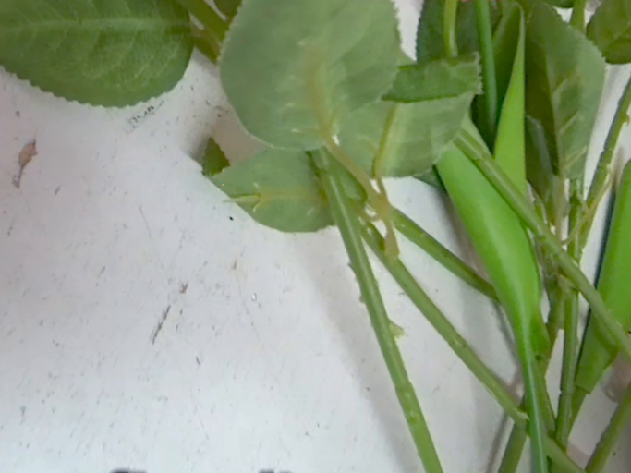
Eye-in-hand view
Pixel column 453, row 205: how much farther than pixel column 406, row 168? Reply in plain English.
Just about 8.8 cm.
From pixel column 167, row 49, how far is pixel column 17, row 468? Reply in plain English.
The distance is about 10.1 cm.
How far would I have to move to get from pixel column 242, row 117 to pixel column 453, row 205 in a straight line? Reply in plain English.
Best guess: 13.9 cm.
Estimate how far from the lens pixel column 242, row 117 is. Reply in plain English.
I'd say 13.9 cm.
